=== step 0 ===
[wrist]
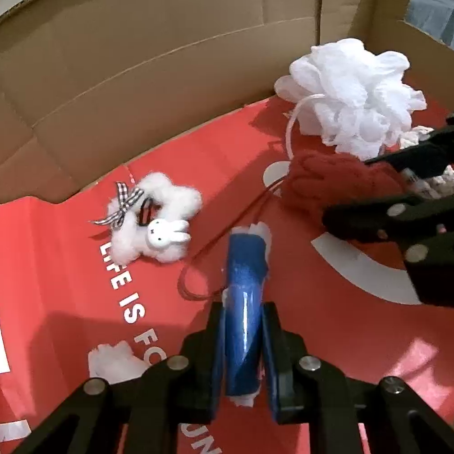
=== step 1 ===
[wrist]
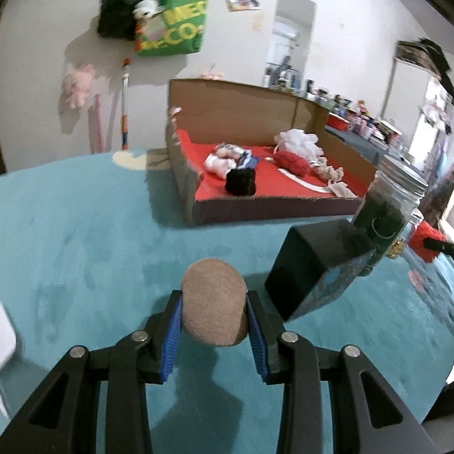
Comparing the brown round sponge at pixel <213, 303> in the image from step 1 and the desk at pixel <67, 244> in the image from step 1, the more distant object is the desk.
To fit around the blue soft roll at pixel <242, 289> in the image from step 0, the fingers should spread 16 mm.
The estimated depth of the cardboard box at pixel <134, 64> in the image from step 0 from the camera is 128 mm.
